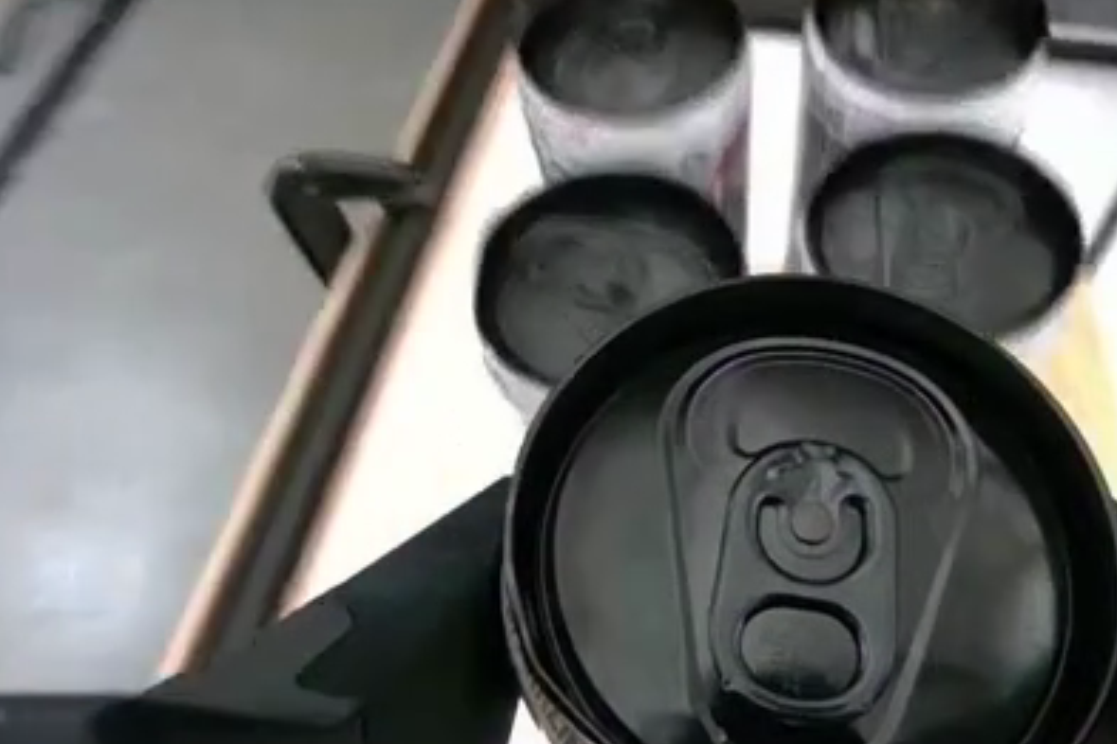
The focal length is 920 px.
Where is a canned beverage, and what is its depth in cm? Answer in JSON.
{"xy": [638, 78], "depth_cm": 20.6}
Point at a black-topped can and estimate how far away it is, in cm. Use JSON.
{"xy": [814, 572], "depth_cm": 8.3}
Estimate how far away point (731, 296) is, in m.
0.094
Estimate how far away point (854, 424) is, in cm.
8.9
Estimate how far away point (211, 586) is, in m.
0.336
